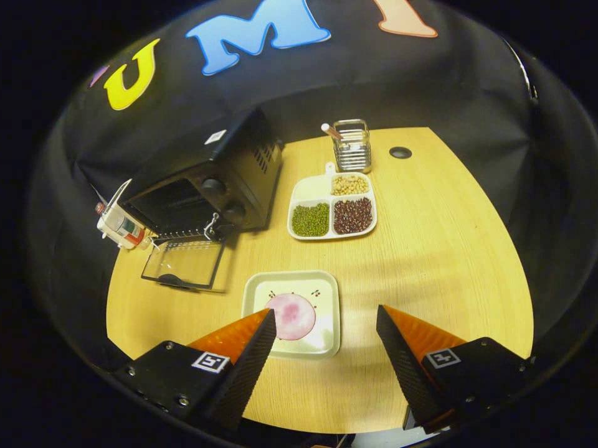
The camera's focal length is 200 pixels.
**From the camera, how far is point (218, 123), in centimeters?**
Around 36.7 centimeters

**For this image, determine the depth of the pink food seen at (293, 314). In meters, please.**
Around 0.267 meters

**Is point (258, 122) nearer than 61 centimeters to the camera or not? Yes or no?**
Yes

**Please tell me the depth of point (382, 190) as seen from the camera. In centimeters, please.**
Around 34.9 centimeters

